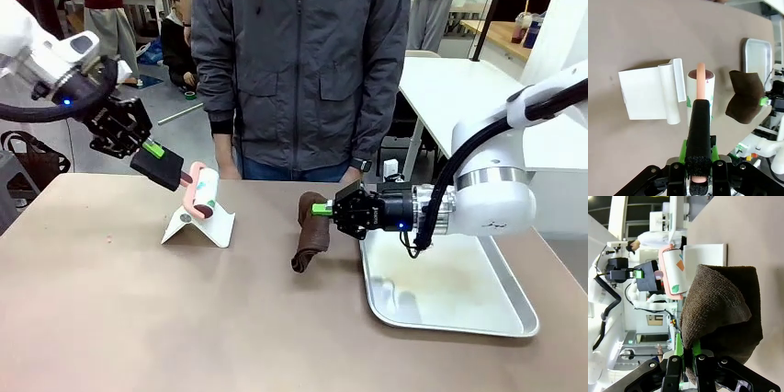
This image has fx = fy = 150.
farther of the cloth at pixel <723, 314> and the spot at <616, 340> - the spot at <616, 340>
farther of the spot at <753, 276> and the spot at <778, 311> - the spot at <778, 311>
farther of the spot at <615, 218> and the spot at <693, 253> - the spot at <615, 218>
viewer distance to the spot at <761, 220> - 20.0 cm
estimated depth of the spot at <763, 320> - 21.3 cm
true distance the spot at <778, 311> to the spot at <763, 320> - 3.7 cm
d(the cloth at pixel <723, 314>, the spot at <616, 340>) - 502.1 cm
